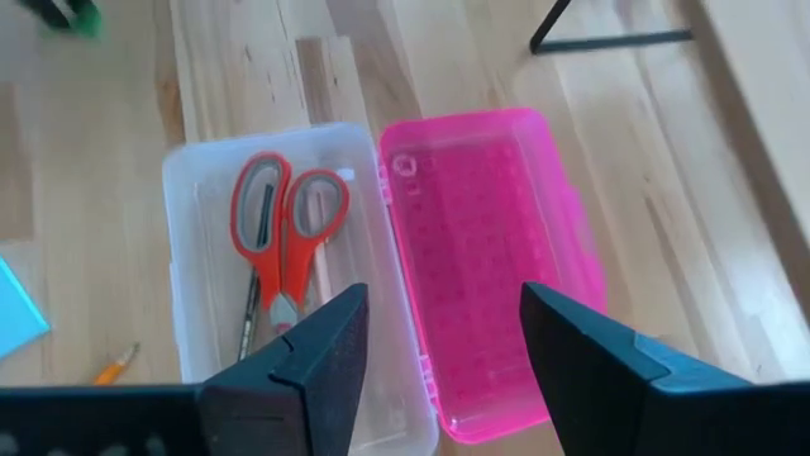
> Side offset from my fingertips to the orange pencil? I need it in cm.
19.4 to the left
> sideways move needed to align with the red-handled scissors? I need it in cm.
9.4 to the left
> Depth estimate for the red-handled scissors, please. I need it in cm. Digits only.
26.2
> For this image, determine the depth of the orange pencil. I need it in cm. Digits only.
24.6
